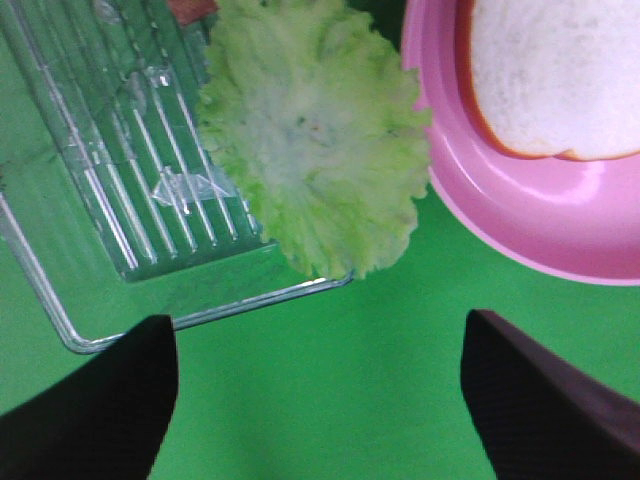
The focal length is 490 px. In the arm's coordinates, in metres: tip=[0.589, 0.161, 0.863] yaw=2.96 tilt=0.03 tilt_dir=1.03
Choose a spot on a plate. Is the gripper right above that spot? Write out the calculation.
Plate: pixel (558, 215)
Going straight down, the gripper lands at: (317, 222)
Offset right in the picture ≈ 0.112 m
Offset up in the picture ≈ -0.009 m
Picture right, in the arm's axes = (cos(yaw), sin(yaw)) = (cos(2.96), sin(2.96)) = (-0.984, 0.181)
Picture up, in the arm's axes = (-sin(yaw), cos(yaw)) = (-0.181, -0.984)
Move = offset right × picture right + offset up × picture up = 0.112 × (-0.984, 0.181) + (-0.009) × (-0.181, -0.984) = (-0.109, 0.029) m
New position = tip + move = (0.589, 0.161) + (-0.109, 0.029) = (0.480, 0.190) m
Length of the move = √((-0.109)² + 0.029²) = 0.113 m
Lined up (within 0.02 m)? 0.113 ≥ 0.02, so no
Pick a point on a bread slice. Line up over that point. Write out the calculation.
Bread slice: pixel (547, 67)
Going straight down, the gripper lands at: (317, 222)
Offset right in the picture ≈ 0.089 m
Offset up in the picture ≈ 0.058 m
Picture right, in the arm's axes = (cos(yaw), sin(yaw)) = (cos(2.96), sin(2.96)) = (-0.984, 0.181)
Picture up, in the arm's axes = (-sin(yaw), cos(yaw)) = (-0.181, -0.984)
Move = offset right × picture right + offset up × picture up = 0.089 × (-0.984, 0.181) + 0.058 × (-0.181, -0.984) = (-0.098, -0.041) m
New position = tip + move = (0.589, 0.161) + (-0.098, -0.041) = (0.491, 0.120) m
Length of the move = √((-0.098)² + (-0.041)²) = 0.106 m
Lined up before the move (within 0.02 m)? 0.106 ≥ 0.02, so no
